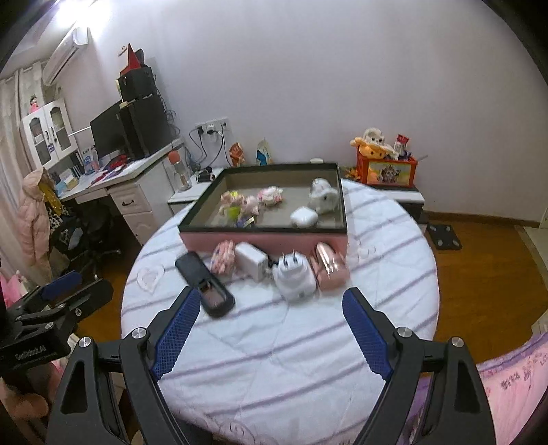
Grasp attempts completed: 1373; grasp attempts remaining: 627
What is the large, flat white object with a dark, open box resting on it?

It is a white table.

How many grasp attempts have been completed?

1373 grasp attempts

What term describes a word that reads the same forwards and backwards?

Such a word is called a palindrome.

Estimate depth: the round white striped table near (274, 342).

Looks like 22.5 cm.

What's the depth to the point near (304, 216)?

It's roughly 36.2 cm from the lens.

please estimate depth for the point near (223, 257)

About 29.8 cm.

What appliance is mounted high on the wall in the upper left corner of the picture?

An air conditioner

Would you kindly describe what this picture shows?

The picture shows a white table in a room, holding an open dark box and several small pink, white and black items, with black gripper parts visible along the lower edge.

Work out how far the white desk near (137, 185) is from the camera's viewpoint.

Looks like 93.4 cm.

